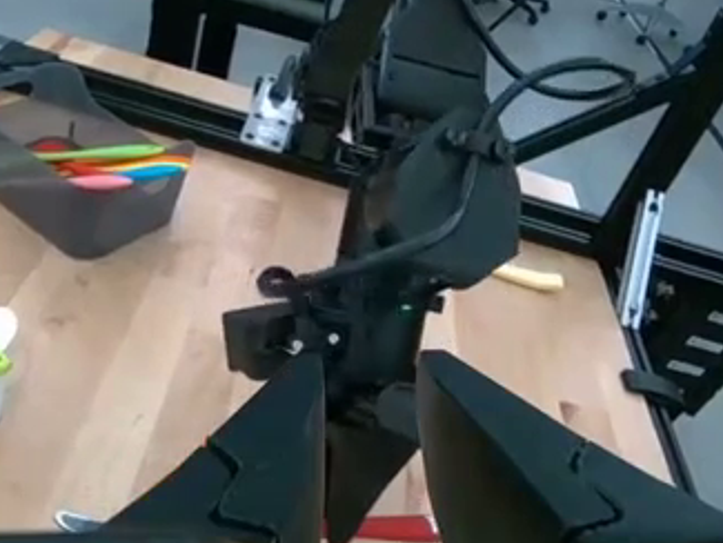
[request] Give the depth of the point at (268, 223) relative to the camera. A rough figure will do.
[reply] roughly 73 cm
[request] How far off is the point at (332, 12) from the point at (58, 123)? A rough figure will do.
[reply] roughly 51 cm
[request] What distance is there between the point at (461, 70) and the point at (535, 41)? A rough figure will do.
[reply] roughly 408 cm
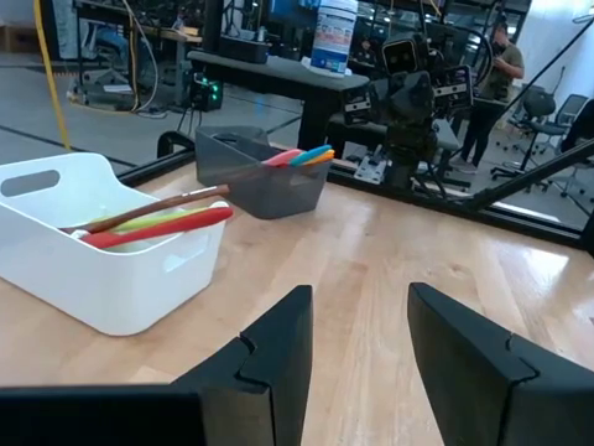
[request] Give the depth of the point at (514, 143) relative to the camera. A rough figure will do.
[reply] roughly 488 cm
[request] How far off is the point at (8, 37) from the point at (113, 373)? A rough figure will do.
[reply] roughly 587 cm
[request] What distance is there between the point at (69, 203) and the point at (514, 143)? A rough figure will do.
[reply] roughly 544 cm
